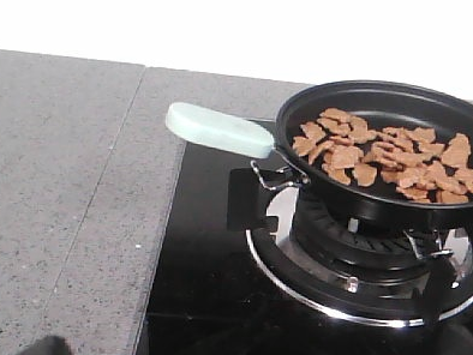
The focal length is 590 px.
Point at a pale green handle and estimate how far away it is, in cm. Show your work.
Position in the image: (202, 126)
Edge pixels: (166, 116), (274, 146)
Span in pixels = √((274 - 166)² + (146 - 116)²) = 112 px
Actual span ≈ 6.2 cm
Depth = focal length · actual span / span in pixels = 590 · 6.2 / 112 = 32.7 cm
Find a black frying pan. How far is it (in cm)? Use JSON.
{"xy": [385, 104], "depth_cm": 45.3}
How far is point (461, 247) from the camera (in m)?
0.429
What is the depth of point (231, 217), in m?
0.400
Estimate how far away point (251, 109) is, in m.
0.588
